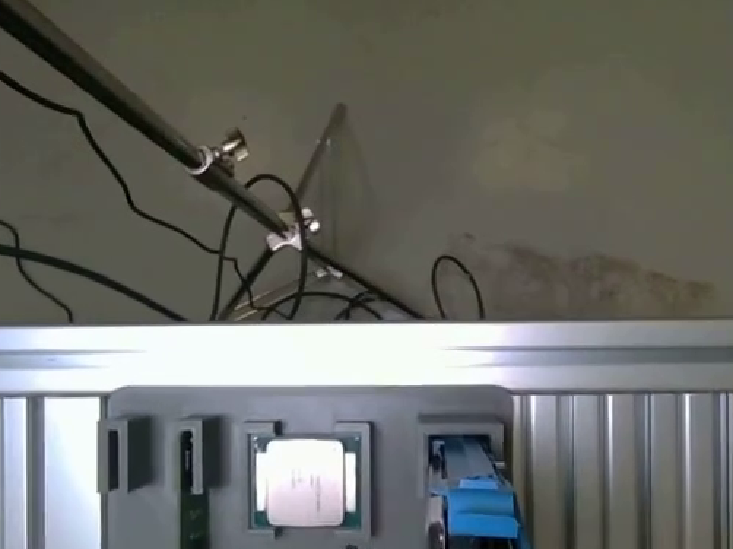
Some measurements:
What would you say the width of the square silver processor chip is? No need to be exact.
about 4 centimetres
the depth at the square silver processor chip? No need to be exact.
about 28 centimetres
